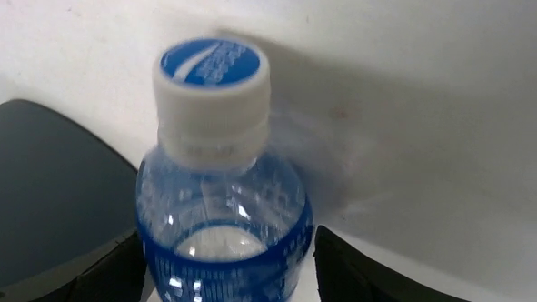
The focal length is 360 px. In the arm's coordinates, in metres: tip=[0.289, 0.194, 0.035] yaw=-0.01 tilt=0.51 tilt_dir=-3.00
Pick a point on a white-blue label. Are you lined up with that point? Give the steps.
White-blue label: pixel (201, 62)
Going straight down, the gripper lands at: (231, 232)
Gap right in the picture ≈ -0.010 m
Gap up in the picture ≈ 0.075 m
Picture right, in the arm's axes = (cos(yaw), sin(yaw)) = (cos(-0.01), sin(-0.01)) = (1.000, -0.010)
Picture up, in the arm's axes = (-sin(yaw), cos(yaw)) = (0.010, 1.000)
Move = gap right × picture right + gap up × picture up = -0.010 × (1.000, -0.010) + 0.075 × (0.010, 1.000) = (-0.009, 0.075) m
Target = tip + move = (0.289, 0.194) + (-0.009, 0.075) = (0.280, 0.269) m
Distance to move = √((-0.009)² + 0.075²) = 0.076 m
Lined up (within 0.02 m)? 0.076 ≥ 0.02, so no
